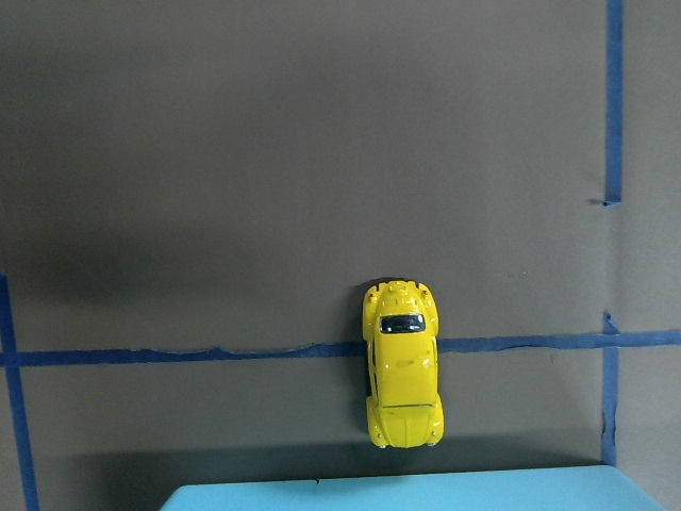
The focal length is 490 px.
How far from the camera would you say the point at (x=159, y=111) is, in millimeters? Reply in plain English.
Its depth is about 335 millimetres.
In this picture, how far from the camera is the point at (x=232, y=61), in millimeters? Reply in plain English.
Approximately 331 millimetres.
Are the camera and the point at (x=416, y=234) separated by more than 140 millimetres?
Yes
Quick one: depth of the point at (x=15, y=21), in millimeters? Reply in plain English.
Its depth is about 330 millimetres.
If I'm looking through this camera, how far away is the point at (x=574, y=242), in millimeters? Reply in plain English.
Depth: 338 millimetres.
